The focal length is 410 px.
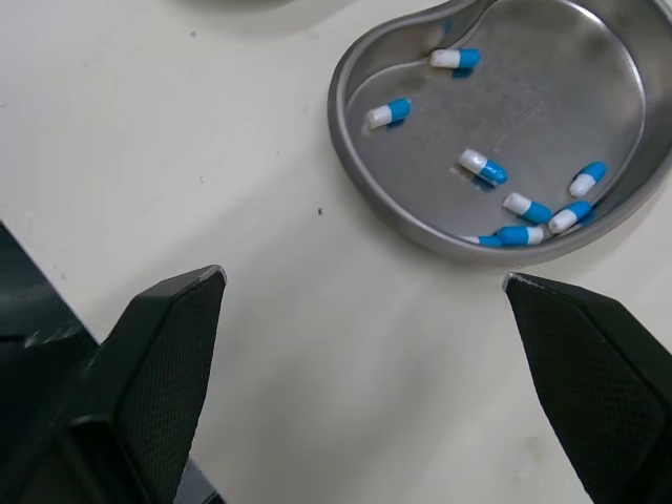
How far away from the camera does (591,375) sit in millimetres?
69

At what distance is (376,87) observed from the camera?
0.560ft

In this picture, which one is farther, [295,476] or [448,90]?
[448,90]

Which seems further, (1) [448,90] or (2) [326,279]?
(1) [448,90]

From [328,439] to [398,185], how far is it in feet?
0.311

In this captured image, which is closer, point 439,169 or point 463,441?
point 463,441

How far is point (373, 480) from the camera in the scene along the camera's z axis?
132 mm

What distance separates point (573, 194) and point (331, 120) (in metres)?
0.107

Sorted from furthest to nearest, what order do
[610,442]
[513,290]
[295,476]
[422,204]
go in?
[422,204] > [295,476] > [513,290] > [610,442]

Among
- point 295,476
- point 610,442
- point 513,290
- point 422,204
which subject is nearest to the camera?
point 610,442

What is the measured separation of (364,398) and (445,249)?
5.9 cm

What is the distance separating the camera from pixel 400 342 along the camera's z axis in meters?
0.145

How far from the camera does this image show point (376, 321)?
14.6 cm

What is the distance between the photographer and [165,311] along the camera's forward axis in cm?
7.0

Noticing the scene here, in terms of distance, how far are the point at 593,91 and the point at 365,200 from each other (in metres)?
0.125

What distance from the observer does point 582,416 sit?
0.072 m

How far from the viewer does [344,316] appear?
0.146m

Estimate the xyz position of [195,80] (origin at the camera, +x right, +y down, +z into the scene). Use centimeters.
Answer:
(-5.6, -7.2, 16.3)

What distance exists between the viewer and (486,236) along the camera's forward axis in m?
0.158

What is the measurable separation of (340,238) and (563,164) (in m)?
0.105

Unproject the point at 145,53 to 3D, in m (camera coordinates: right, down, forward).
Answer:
(-0.077, -0.083, 0.164)

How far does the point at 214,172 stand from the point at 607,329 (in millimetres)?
133

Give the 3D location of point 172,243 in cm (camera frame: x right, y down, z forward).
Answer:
(-5.8, -0.5, 14.6)
